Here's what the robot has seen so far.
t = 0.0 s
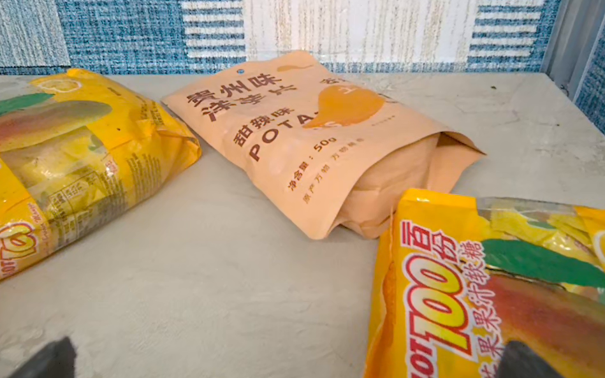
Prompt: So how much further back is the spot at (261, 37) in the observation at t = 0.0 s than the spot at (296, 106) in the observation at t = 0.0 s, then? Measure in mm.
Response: 148 millimeters

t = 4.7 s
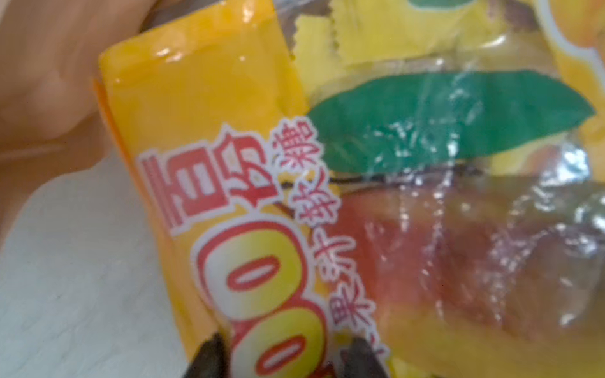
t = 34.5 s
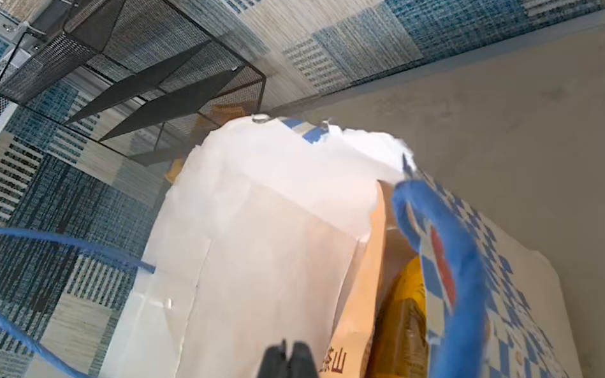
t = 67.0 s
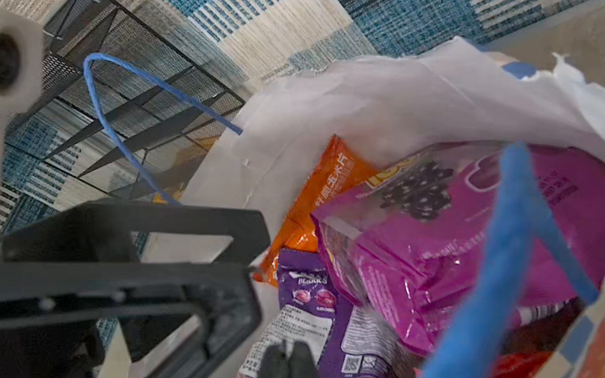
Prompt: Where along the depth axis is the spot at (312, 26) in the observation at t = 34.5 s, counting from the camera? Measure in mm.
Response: 618 millimeters

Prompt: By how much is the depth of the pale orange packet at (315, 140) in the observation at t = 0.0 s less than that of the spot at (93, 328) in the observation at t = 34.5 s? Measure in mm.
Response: 621 millimeters

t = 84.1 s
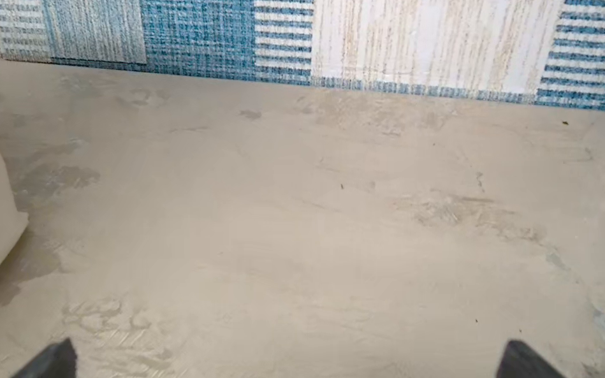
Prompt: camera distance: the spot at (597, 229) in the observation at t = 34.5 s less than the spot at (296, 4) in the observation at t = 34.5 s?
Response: Yes

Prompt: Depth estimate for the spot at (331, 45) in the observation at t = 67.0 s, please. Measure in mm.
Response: 638 millimeters

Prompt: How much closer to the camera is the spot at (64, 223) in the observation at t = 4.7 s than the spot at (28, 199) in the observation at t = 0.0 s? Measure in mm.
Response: 108 millimeters

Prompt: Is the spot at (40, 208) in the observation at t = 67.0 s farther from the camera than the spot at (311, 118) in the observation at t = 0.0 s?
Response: Yes

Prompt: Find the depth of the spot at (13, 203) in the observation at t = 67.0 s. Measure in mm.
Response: 815 millimeters

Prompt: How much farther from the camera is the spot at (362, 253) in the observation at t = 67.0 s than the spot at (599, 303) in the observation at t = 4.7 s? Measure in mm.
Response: 176 millimeters

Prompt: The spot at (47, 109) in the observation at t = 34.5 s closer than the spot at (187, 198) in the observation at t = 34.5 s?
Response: No

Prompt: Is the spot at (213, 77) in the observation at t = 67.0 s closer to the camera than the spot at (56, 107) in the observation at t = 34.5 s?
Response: Yes

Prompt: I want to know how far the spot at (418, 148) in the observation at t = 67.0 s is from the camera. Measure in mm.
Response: 329 millimeters

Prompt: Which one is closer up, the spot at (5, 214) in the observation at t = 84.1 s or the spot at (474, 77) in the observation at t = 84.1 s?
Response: The spot at (5, 214) in the observation at t = 84.1 s

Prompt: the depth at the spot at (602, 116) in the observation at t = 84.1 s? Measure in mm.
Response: 441 millimeters

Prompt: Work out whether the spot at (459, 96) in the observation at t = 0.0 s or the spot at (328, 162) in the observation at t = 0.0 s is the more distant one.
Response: The spot at (459, 96) in the observation at t = 0.0 s

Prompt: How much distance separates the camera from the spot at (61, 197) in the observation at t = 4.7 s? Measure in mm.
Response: 134 millimeters

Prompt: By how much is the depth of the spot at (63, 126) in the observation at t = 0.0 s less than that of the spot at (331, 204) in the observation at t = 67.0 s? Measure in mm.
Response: 57 millimeters

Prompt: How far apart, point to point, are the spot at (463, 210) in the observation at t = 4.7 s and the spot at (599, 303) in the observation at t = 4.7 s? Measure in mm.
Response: 30 millimeters

